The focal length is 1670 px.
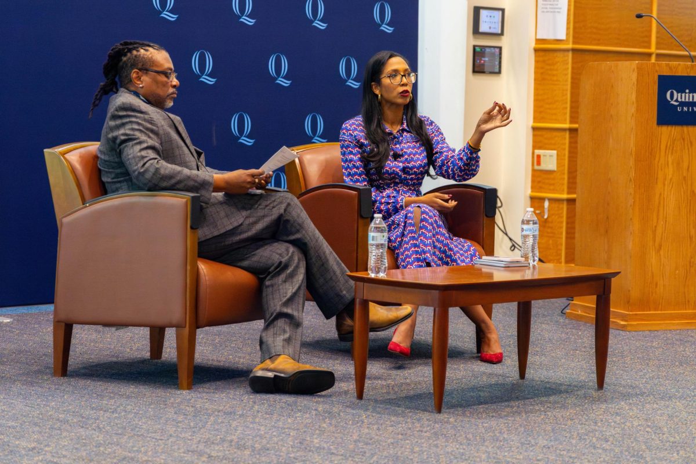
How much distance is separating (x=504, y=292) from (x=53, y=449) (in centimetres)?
152

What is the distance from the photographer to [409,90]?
23.3 feet

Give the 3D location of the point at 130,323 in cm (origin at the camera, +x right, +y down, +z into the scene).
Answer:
(-71, 30, 547)

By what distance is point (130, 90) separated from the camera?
591cm

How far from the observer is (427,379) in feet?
18.8

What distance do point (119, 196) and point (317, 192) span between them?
1479 millimetres

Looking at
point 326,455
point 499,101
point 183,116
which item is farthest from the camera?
point 499,101

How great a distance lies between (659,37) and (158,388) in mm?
5648

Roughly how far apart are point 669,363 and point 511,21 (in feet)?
14.2

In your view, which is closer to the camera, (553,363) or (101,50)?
(553,363)

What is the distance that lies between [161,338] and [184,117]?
2.68 meters

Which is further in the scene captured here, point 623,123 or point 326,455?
point 623,123

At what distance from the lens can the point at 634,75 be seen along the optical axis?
7.46 meters

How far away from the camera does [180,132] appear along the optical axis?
5.96 m

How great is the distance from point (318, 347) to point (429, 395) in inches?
63.9

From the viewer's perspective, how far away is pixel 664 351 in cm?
667

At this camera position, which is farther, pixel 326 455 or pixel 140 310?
pixel 140 310

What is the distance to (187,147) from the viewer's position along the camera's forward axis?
236 inches

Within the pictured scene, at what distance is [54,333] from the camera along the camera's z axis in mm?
5665

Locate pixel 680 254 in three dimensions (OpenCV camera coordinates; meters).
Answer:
(1.53, 0.10, 7.68)

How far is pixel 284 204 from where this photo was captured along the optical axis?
5.81 m

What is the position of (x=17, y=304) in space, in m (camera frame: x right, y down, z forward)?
(-1.64, 0.36, 8.28)

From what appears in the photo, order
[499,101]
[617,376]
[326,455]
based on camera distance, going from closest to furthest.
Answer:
[326,455], [617,376], [499,101]
